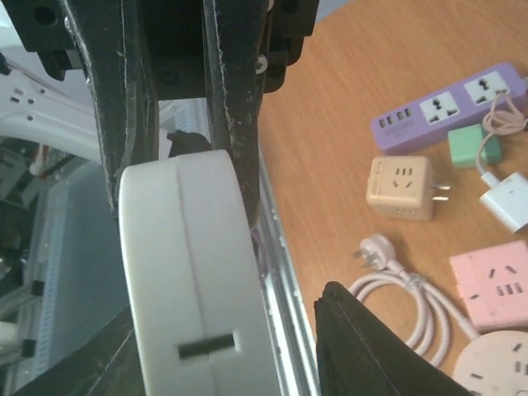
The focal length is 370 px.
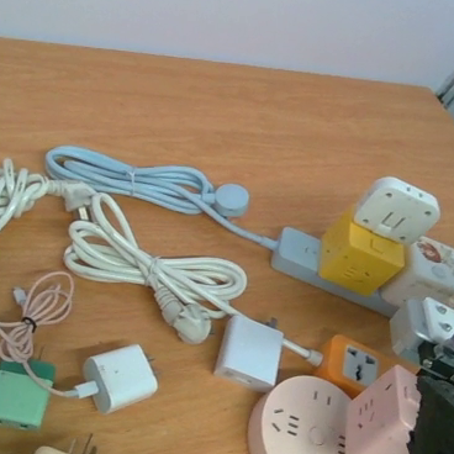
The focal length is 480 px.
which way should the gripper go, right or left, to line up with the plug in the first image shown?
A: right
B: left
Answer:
A
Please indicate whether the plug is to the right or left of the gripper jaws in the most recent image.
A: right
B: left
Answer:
B
